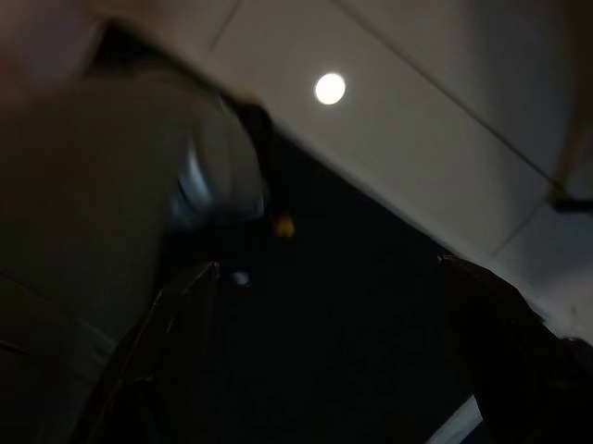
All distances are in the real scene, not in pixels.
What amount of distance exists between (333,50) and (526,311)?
22.09 inches

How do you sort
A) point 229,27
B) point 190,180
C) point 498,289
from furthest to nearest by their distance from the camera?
point 229,27 > point 190,180 > point 498,289

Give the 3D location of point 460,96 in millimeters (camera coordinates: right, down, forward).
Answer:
(262, -193, 601)

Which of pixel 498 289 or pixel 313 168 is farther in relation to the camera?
pixel 313 168

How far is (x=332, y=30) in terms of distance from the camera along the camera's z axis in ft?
1.852

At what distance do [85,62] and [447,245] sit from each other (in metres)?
0.624

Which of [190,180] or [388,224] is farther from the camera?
[388,224]

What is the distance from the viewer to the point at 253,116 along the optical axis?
0.542 metres

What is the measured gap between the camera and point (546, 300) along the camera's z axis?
0.655 meters

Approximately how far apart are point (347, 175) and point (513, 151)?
280mm

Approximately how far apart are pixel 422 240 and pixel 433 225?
0.030 meters

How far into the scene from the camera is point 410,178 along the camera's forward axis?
0.611 meters

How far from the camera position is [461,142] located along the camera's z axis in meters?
0.611

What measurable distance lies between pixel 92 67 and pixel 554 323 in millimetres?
857

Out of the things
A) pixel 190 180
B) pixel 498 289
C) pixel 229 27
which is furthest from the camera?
pixel 229 27

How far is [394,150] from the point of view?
603 mm

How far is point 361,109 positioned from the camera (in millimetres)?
589

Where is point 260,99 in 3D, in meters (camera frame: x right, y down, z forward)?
(-0.052, -0.179, 0.571)

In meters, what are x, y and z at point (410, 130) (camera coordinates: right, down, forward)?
(0.184, -0.138, 0.601)

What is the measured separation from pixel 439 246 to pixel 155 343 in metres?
0.618

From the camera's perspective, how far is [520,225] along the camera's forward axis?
63.7cm

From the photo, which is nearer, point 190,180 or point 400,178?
point 190,180

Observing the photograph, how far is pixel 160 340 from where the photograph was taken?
2.89 inches
